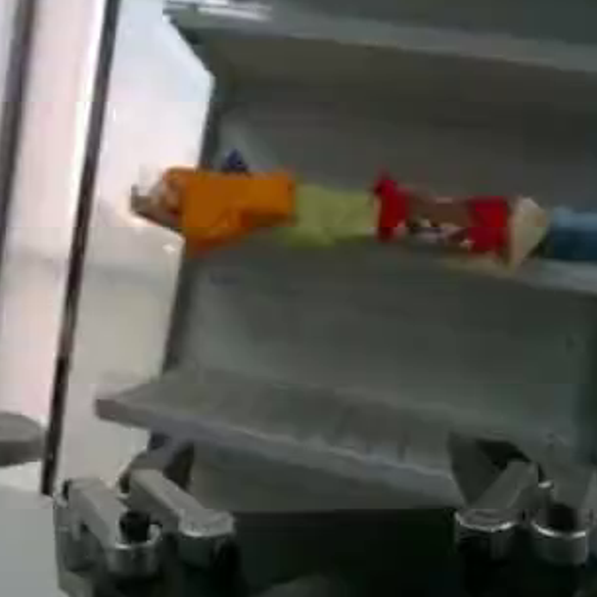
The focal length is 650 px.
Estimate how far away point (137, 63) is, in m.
1.716
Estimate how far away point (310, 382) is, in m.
1.447
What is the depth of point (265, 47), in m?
1.178
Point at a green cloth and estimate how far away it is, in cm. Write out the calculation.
Position in the image: (335, 214)
Endpoints: (294, 213), (376, 222)
Apparent size = sqrt((376 - 294)^2 + (222 - 213)^2) = 82 px
Physical size: about 13.5 cm
Depth = focal length * physical size / apparent size = 650 * 13.5 / 82 = 107.0 cm
